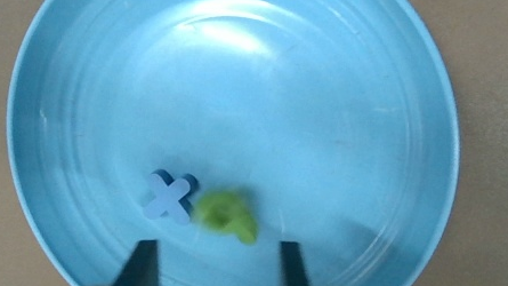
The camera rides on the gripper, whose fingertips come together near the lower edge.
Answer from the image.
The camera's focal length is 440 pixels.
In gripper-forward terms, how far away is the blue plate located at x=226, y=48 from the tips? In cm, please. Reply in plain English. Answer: Along the gripper's pointing direction, the blue plate located at x=226, y=48 lies ahead of the fingertips by 5cm.
